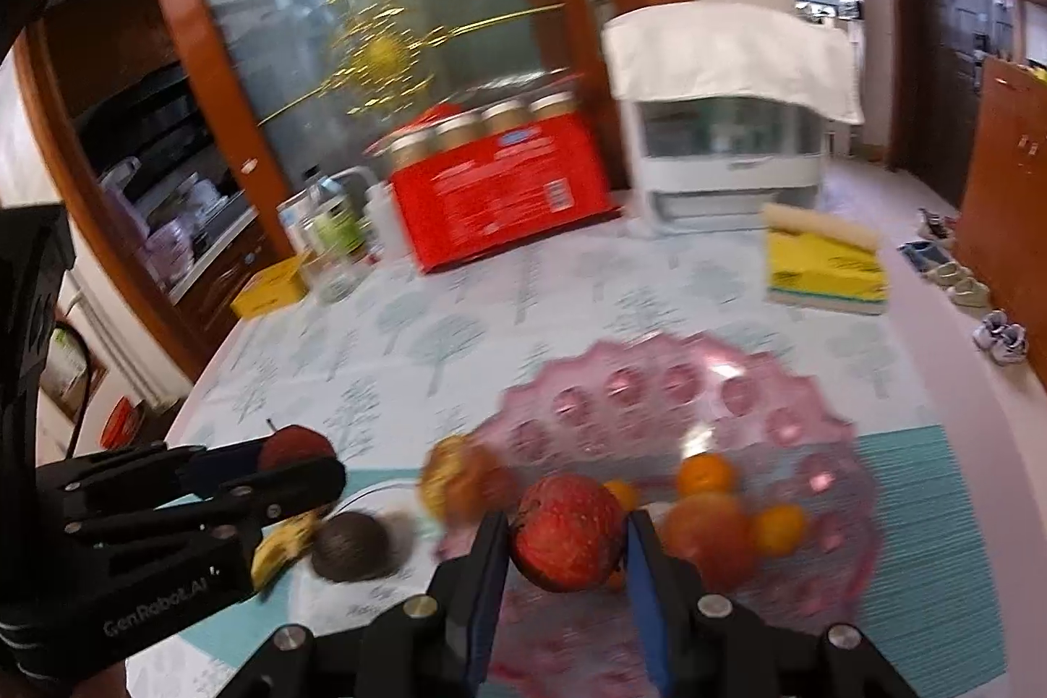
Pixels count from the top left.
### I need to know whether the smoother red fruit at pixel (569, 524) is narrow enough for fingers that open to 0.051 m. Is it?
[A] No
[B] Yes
[B] Yes

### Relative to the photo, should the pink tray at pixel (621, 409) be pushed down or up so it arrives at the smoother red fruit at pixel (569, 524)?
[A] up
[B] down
[B] down

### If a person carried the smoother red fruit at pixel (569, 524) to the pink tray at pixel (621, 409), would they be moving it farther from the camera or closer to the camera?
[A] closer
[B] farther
[B] farther

